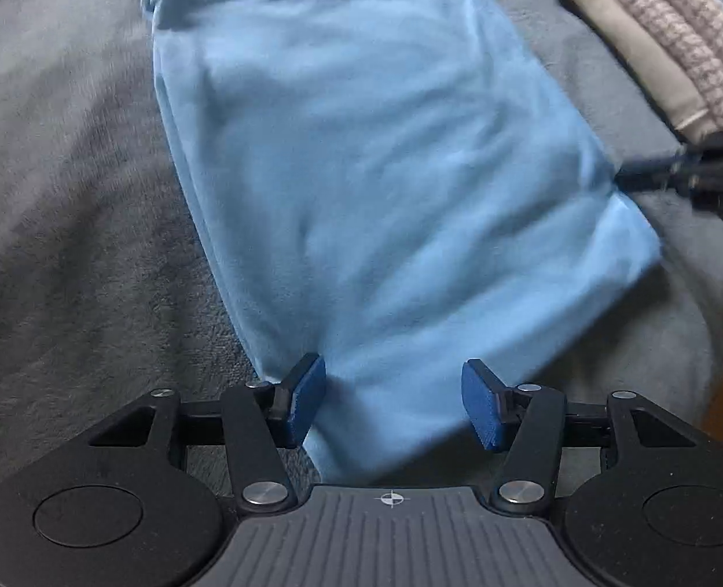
- please estimate depth for the spot at pixel [563, 288]
[centimetres] Number only.
= 19.6
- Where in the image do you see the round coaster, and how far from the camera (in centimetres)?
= not in view
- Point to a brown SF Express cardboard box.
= not in the image
- Estimate the true distance between the spot at pixel [83, 281] and the grey blanket at [45, 175]. [centimetres] Number only.
= 5.9
- Point to a light blue garment, then give the depth in centimetres.
= [380, 145], 20.1 cm
